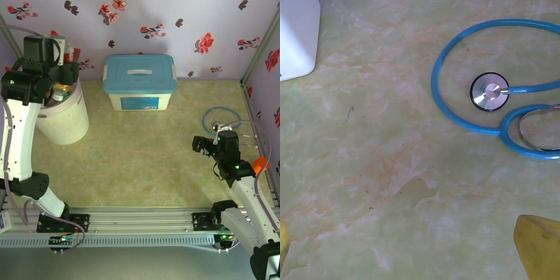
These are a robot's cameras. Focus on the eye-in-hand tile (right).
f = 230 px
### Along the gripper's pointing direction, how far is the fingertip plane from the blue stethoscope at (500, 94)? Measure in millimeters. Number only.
192

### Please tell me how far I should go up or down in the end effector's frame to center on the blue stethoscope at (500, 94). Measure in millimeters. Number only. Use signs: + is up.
+11

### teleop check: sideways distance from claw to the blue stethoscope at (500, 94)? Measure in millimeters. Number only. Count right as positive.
+119

